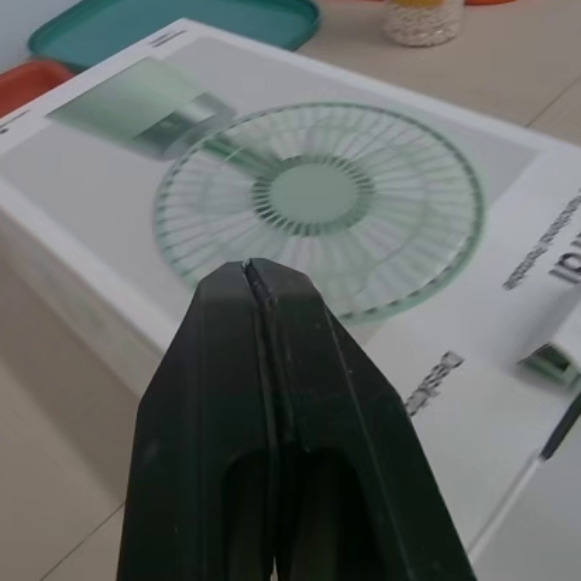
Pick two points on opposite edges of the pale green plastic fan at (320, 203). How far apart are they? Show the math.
Physical size ≈ 10.7 cm
Opposite edges: (171, 169), (476, 239)
Size in pixels = √((476 − 171)² + (239 − 169)²) = 313 px
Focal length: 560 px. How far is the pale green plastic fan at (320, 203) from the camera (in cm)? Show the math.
Depth = focal length × physical size / size in pixels = 560 × 10.7 / 313 = 19.1 cm
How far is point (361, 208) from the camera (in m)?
0.182
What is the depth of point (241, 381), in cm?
6.3
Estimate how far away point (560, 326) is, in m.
0.135
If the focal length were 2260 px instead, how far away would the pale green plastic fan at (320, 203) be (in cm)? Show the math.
Depth = focal length × physical size / size in pixels = 2260 × 10.7 / 313 = 77.3 cm
